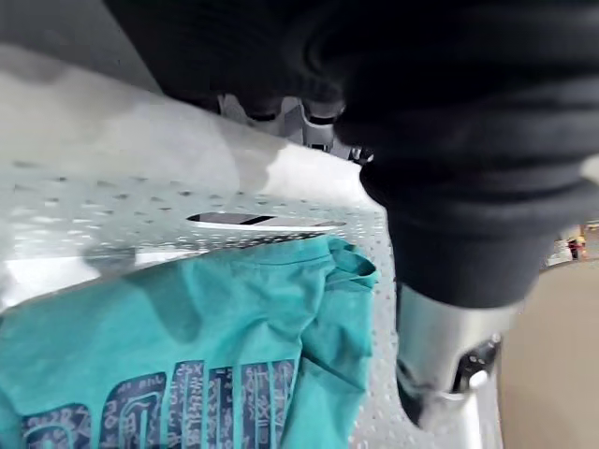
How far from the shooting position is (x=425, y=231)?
0.178 feet

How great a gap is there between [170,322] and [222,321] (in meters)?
0.030

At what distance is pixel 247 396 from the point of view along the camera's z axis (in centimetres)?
17.7

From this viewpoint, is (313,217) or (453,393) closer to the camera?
(453,393)

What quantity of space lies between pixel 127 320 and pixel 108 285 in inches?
1.15

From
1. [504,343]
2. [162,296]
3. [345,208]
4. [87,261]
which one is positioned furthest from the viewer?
[504,343]

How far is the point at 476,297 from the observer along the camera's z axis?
0.197ft

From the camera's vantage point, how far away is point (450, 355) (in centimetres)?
7.1

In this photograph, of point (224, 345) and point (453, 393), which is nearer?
point (453, 393)

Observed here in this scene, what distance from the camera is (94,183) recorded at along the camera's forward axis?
0.063 m

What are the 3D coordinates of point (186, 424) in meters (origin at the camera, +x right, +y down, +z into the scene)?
(-0.066, 0.106, 0.158)

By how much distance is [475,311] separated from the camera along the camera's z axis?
2.47 inches

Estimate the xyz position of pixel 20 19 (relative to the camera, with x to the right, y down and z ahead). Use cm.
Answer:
(-20.7, -15.6, 19.8)

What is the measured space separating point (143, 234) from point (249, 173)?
88 mm

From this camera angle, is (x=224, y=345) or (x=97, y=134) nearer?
(x=97, y=134)

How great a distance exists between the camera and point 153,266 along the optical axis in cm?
17.6

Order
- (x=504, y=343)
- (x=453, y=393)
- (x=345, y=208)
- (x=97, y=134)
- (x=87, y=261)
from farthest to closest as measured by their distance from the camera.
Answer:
(x=504, y=343), (x=87, y=261), (x=345, y=208), (x=453, y=393), (x=97, y=134)

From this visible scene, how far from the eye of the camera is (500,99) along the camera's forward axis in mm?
38

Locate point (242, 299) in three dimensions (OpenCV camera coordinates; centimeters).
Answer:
(-4.1, 4.3, 18.5)

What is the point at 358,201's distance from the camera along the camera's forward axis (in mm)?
122

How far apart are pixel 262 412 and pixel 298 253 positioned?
0.105 meters

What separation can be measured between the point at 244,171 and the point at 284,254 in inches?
5.00

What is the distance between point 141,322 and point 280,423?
0.106 metres
